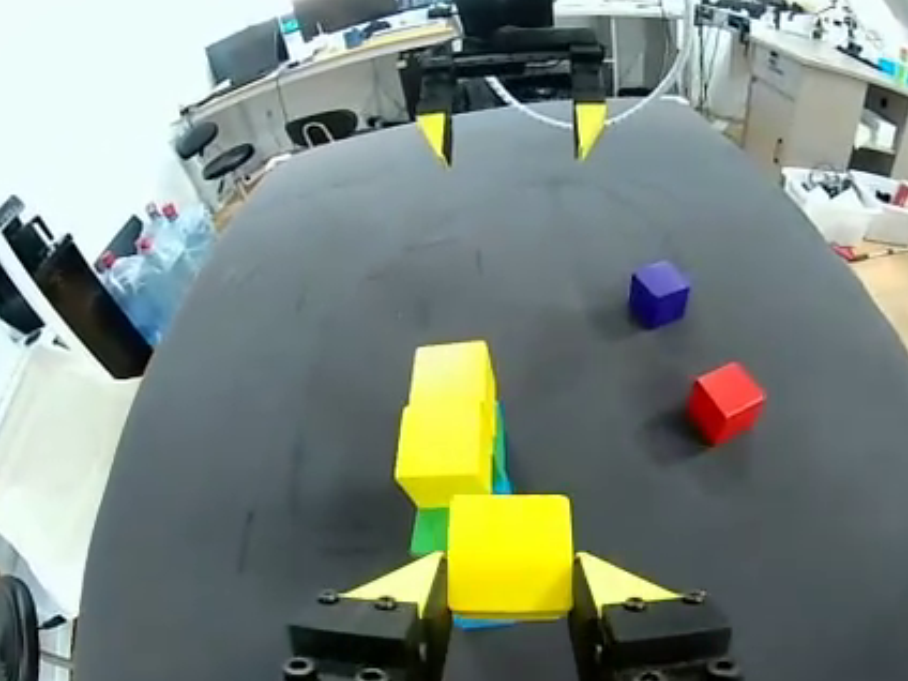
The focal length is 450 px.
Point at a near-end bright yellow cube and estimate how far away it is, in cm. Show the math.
Pixel: (448, 369)
Opposite edges: (412, 371), (491, 371)
Span in pixels = 491 − 412 = 79 px
Physical span ≈ 3.3 cm
Depth = focal length × physical span / span in pixels = 450 × 3.3 / 79 = 18.8 cm
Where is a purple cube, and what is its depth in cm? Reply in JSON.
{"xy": [656, 283], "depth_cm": 28.3}
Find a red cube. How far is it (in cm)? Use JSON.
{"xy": [724, 401], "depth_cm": 22.3}
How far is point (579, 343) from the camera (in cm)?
29.8
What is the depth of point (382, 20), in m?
1.928
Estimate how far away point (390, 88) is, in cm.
243.4
